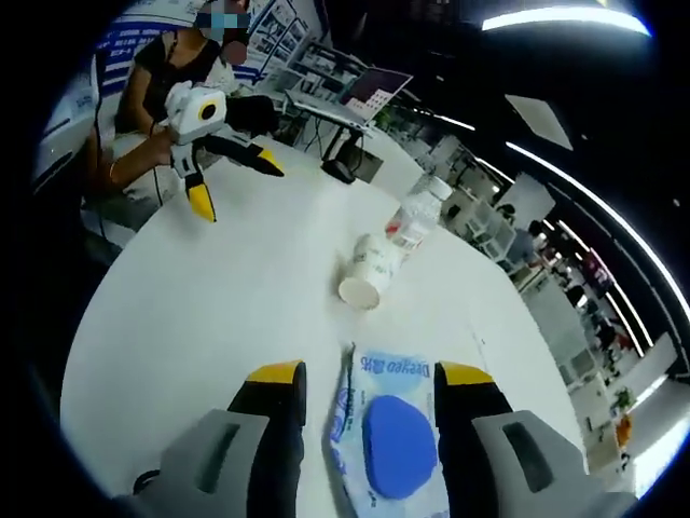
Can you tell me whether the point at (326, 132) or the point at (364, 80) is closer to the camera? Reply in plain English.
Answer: I'd say the point at (364, 80).
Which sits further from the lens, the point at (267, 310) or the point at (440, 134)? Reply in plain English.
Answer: the point at (440, 134)
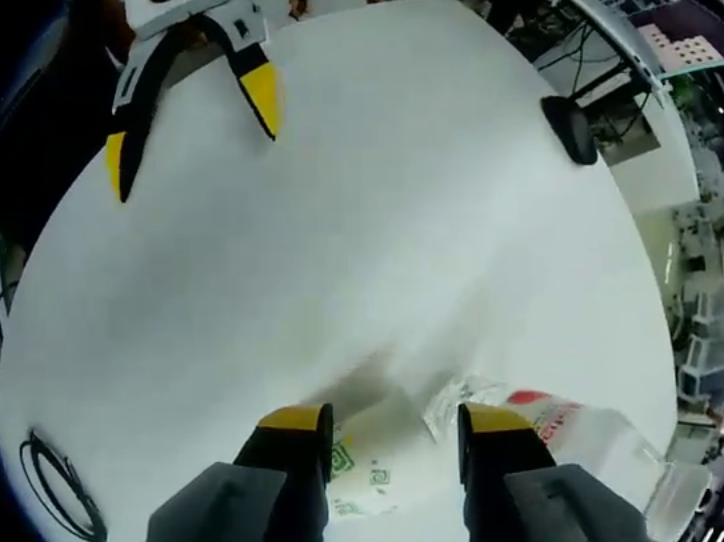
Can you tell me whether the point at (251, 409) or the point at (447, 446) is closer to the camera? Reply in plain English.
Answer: I'd say the point at (251, 409).
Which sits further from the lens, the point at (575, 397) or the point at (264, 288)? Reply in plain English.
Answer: the point at (575, 397)
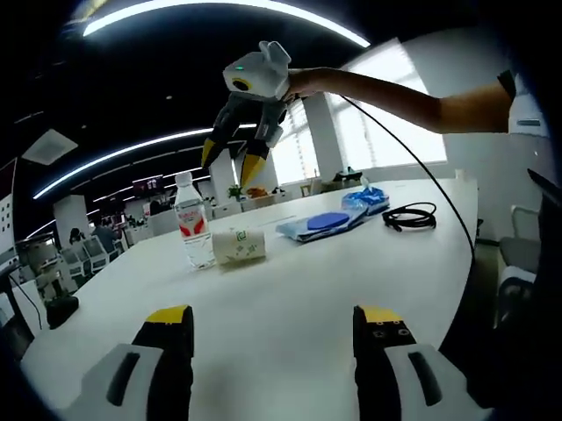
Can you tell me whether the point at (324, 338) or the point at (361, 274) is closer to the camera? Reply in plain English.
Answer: I'd say the point at (324, 338).
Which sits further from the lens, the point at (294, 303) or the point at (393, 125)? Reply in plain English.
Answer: the point at (393, 125)
